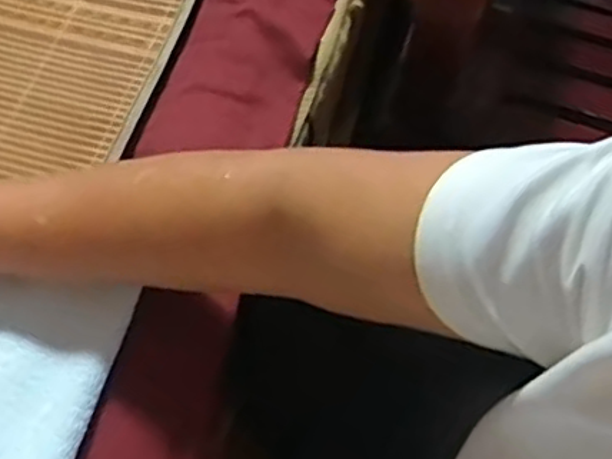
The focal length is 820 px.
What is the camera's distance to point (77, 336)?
482 millimetres

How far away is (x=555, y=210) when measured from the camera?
318 mm

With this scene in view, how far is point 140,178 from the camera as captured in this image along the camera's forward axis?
44.0 centimetres

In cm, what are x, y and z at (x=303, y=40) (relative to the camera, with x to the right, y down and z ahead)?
(-0.2, -14.4, 61.2)

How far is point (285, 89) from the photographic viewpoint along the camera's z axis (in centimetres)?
60.6

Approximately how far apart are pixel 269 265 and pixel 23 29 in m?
0.31

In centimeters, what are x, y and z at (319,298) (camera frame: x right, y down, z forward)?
(0.6, 3.4, 43.0)

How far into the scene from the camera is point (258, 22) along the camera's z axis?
1.989 feet

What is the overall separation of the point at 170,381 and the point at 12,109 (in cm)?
22.6

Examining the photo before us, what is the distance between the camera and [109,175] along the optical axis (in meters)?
0.45

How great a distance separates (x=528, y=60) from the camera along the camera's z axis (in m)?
0.78

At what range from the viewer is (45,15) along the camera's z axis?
1.978 feet

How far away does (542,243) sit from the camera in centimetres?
32.0

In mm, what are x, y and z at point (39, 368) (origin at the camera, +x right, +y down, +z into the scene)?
(-152, 78, 462)
